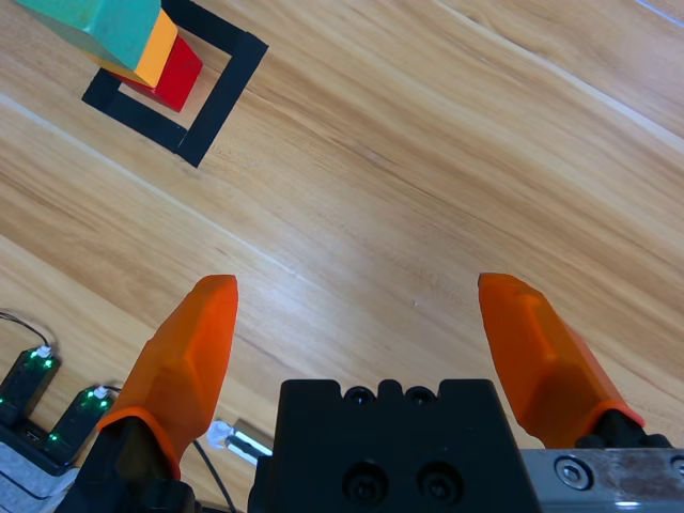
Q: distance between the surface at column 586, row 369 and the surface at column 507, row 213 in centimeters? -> Around 21.6 cm.
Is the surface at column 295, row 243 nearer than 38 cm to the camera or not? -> Yes.
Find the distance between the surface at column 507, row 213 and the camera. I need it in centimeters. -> Around 29.5 cm.
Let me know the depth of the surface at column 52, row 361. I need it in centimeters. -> Around 30.6 cm.
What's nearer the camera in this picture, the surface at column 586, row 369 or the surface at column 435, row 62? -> The surface at column 586, row 369.
